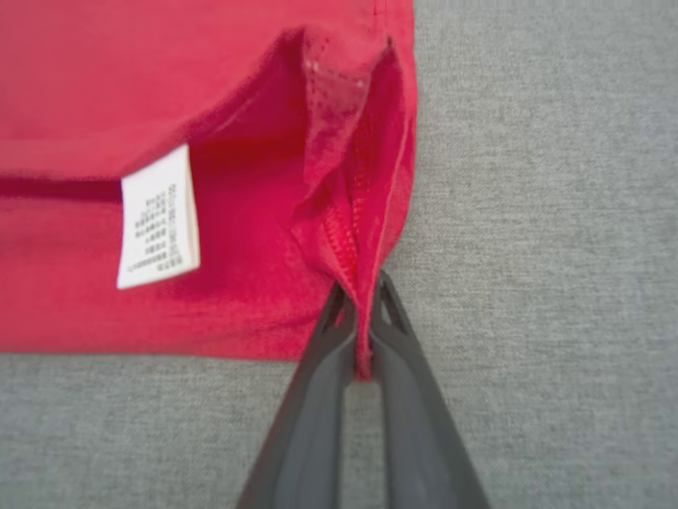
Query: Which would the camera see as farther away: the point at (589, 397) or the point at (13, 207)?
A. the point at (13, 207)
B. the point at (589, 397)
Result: A
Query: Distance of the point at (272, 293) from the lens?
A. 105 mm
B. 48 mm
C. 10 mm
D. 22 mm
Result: A
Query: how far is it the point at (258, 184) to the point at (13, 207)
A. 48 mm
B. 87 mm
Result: B
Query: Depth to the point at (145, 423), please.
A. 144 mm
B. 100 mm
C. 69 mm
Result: B
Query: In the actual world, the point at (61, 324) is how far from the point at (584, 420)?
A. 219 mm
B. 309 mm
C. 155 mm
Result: C
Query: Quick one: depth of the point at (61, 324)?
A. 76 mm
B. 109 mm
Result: B
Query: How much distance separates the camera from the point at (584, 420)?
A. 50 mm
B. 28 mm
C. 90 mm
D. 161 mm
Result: C
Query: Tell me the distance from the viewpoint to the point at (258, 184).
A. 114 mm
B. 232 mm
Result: A
